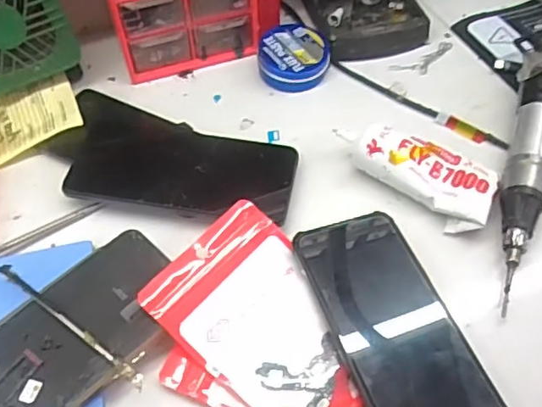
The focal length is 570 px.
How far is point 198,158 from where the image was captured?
0.44 m

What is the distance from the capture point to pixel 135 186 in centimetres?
43.3

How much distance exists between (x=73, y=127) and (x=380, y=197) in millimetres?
255

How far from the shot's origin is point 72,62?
0.49 metres

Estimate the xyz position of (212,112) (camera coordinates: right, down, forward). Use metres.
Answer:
(-0.050, -0.079, 0.499)

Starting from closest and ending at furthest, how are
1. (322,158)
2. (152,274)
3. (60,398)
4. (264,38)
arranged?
(60,398) → (152,274) → (322,158) → (264,38)

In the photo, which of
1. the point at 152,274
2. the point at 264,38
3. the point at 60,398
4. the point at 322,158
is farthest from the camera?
the point at 264,38

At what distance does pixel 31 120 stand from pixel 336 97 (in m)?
0.26

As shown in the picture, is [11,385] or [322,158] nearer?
[11,385]

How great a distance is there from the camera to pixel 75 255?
39.6 centimetres

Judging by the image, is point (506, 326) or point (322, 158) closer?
point (506, 326)

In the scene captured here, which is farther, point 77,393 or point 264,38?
point 264,38

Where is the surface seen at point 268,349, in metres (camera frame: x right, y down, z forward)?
(-0.001, 0.092, 0.361)

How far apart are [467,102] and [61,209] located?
352mm

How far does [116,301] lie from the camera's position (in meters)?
0.36

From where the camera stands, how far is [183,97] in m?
0.51

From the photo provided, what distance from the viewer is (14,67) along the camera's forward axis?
18.74 inches

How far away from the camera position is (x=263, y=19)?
52.4cm

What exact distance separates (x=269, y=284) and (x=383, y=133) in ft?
0.47

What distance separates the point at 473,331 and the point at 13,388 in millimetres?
281

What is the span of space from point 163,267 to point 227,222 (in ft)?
0.17

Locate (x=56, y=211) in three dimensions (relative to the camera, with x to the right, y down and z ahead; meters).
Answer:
(-0.163, 0.006, 0.439)

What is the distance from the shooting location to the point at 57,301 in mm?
367
